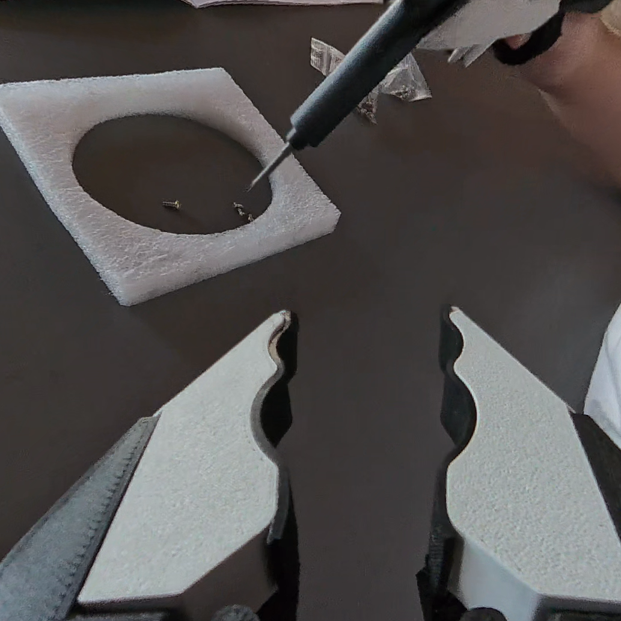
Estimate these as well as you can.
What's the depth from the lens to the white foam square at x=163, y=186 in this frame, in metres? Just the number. 0.254
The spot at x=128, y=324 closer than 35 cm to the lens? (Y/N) Y
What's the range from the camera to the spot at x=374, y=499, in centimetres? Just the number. 19.4
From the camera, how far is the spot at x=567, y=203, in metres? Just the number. 0.370
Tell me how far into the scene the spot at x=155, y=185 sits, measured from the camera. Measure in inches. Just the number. 10.0
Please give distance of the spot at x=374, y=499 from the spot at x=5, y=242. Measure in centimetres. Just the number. 18.1
